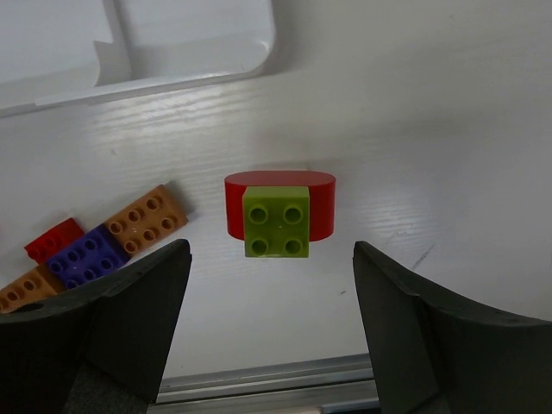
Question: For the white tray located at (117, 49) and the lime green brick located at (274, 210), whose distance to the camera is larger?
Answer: My answer is the white tray.

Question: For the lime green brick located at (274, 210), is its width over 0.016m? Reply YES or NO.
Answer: YES.

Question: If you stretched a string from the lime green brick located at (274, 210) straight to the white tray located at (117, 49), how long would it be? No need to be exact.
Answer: It comes to 0.14m.

